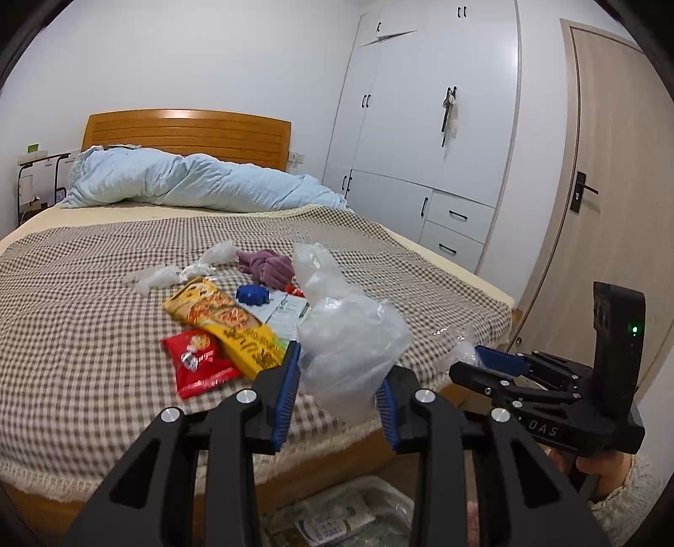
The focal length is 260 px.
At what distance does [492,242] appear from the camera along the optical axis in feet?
3.78

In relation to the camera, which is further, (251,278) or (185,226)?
(185,226)

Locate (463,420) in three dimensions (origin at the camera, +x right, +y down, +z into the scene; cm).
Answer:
(4.0, 4.3, 6.6)

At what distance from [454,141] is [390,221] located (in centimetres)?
71.7

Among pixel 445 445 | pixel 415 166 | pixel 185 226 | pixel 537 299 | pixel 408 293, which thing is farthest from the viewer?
pixel 415 166

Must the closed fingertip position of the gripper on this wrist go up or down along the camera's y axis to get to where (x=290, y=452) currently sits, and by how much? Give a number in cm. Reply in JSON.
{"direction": "down", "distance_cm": 13.5}

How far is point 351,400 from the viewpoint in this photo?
0.10 meters

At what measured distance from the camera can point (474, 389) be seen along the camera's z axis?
6.23 inches

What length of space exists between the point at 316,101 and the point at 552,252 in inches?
87.45

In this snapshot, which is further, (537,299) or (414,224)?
(414,224)

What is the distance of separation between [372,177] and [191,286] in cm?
178.0

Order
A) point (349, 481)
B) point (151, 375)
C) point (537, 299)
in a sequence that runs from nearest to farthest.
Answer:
point (151, 375) → point (349, 481) → point (537, 299)

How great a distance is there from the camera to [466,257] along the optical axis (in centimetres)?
129.0

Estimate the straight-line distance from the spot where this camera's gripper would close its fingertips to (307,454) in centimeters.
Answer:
17.8

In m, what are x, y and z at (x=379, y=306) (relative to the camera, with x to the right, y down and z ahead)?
(0.019, 0.010, 0.110)

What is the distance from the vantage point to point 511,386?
13.5 centimetres

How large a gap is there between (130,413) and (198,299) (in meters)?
0.17

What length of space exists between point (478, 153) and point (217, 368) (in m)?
1.48

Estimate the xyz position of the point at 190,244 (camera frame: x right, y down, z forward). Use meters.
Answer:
(-0.360, -0.099, 0.569)

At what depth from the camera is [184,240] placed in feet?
1.92

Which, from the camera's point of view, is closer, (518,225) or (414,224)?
(518,225)

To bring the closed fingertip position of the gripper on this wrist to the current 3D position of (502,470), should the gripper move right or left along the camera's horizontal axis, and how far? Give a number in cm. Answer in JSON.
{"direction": "right", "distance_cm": 4.3}

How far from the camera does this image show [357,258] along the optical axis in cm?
69.1

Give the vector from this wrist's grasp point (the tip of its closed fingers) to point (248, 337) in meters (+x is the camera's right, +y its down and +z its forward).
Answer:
(-0.092, 0.023, 0.132)

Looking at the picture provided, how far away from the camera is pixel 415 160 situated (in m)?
1.48

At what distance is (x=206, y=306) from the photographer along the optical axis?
0.28 m

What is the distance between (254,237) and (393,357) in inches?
27.20
